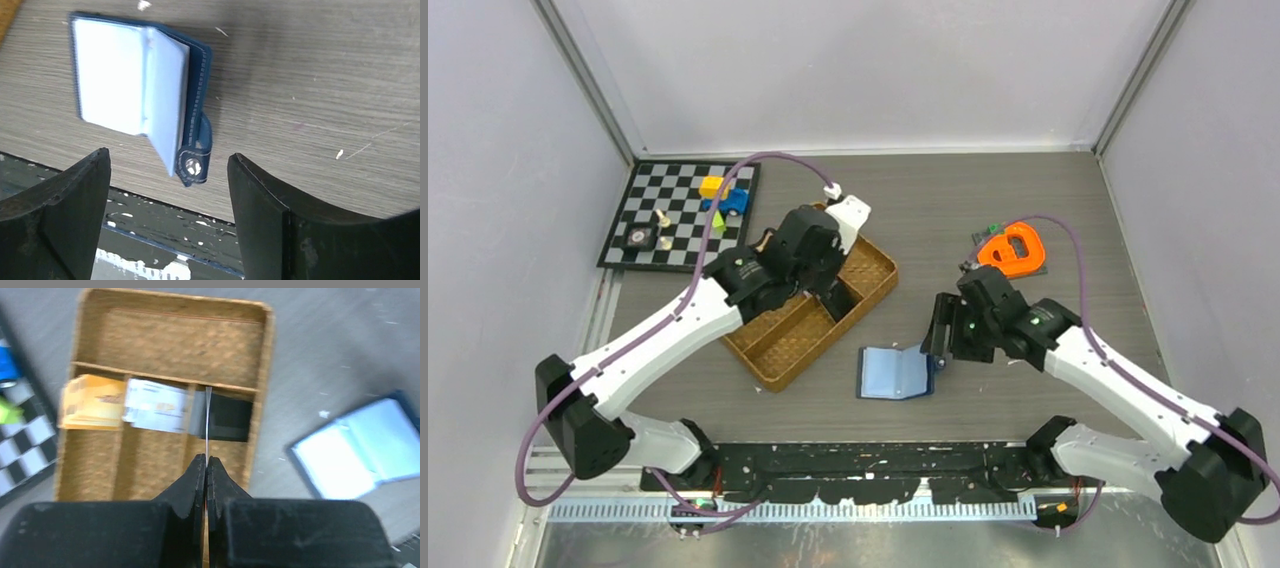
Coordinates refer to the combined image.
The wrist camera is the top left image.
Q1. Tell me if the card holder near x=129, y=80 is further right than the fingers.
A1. No.

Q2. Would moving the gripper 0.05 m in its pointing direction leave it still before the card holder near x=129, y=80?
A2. Yes.

